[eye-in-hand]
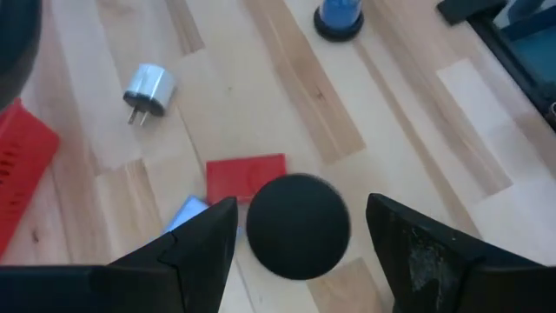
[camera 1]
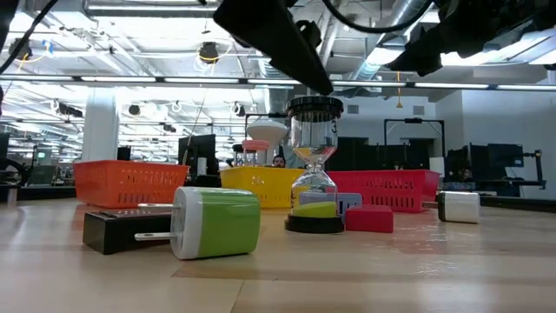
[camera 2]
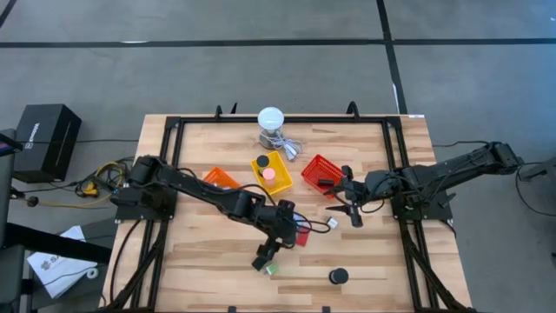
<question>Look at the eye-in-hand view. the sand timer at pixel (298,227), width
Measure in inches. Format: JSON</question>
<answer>{"value_in": 1.8}</answer>
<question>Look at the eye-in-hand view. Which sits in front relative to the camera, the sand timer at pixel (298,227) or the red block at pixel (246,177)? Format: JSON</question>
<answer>{"value": "sand timer"}</answer>
